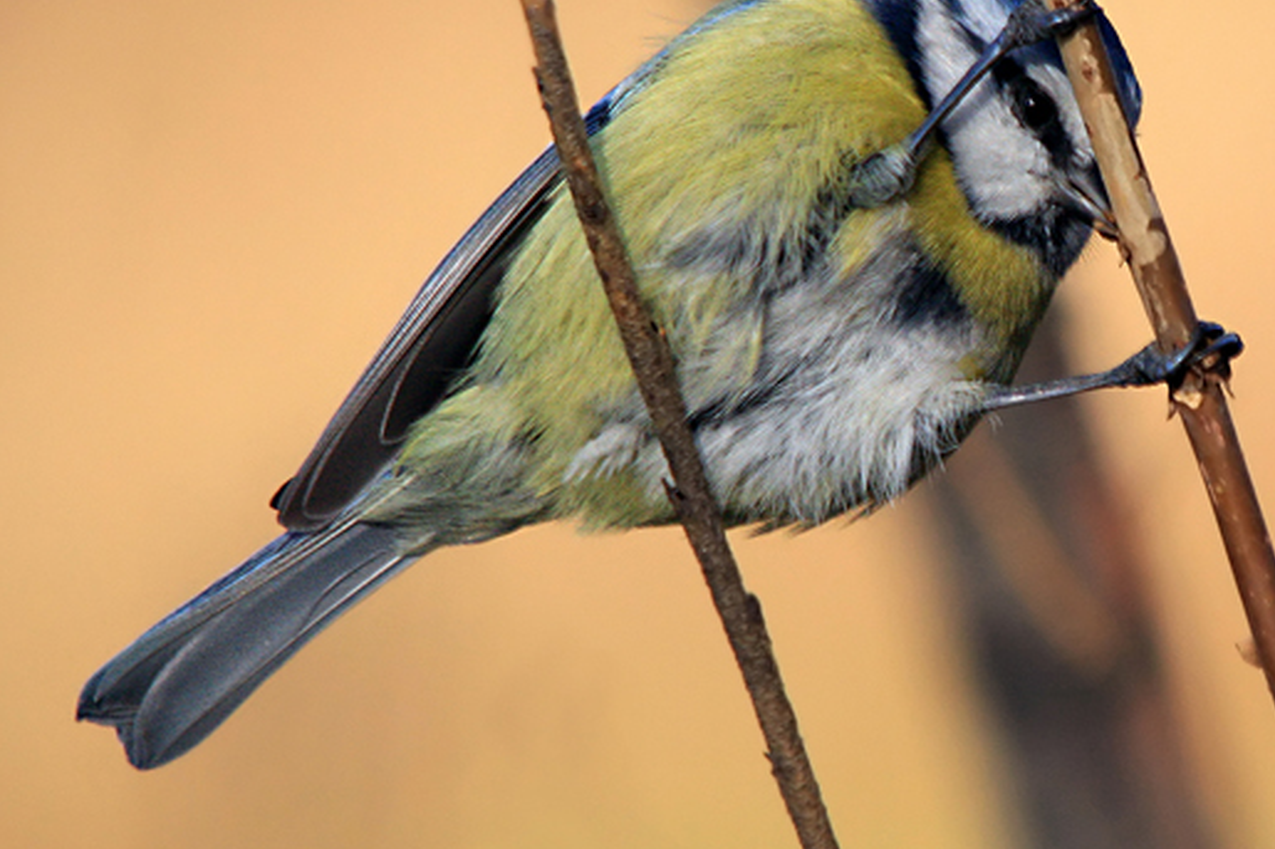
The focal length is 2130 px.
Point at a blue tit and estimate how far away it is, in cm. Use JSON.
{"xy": [763, 278], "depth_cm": 18.3}
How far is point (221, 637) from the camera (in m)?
0.204
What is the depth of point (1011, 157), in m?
0.185
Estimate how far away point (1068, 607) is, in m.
0.169
